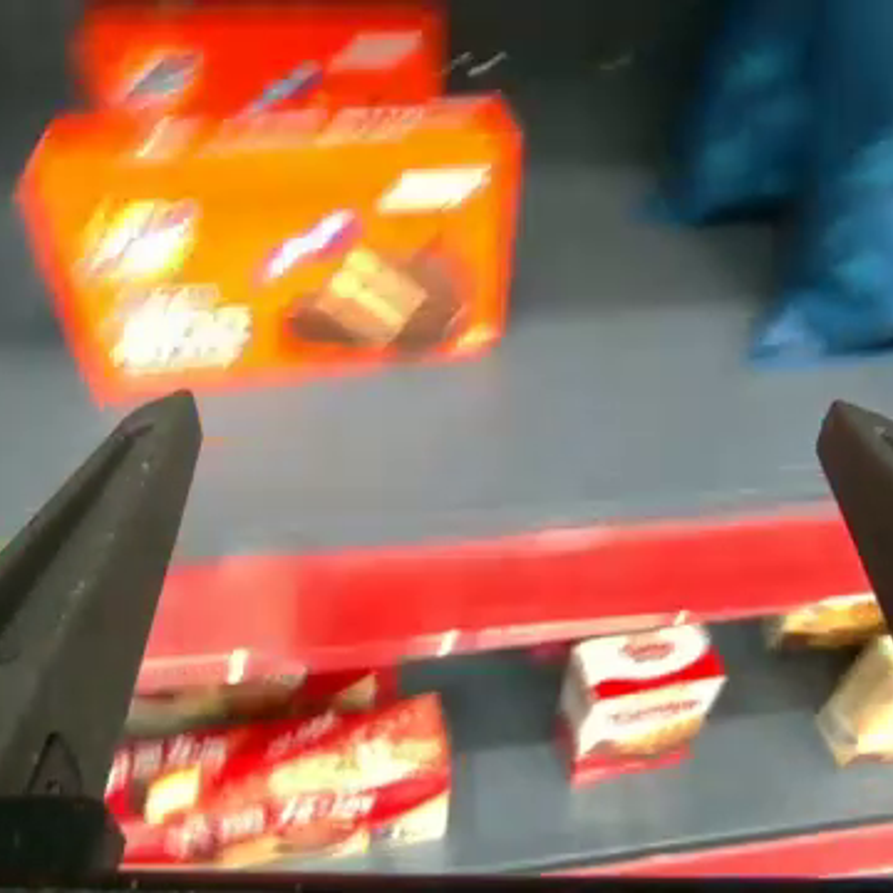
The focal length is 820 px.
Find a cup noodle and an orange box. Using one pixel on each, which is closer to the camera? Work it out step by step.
Cup noodle: pixel (646, 678), depth ≈ 58.9 cm
Orange box: pixel (276, 244), depth ≈ 33.8 cm
Depths: 33.8 < 58.9
Closer: orange box
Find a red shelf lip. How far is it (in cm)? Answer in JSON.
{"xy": [365, 606], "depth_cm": 31.2}
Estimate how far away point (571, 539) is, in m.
0.314
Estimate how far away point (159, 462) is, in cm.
10.5
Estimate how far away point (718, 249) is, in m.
0.468
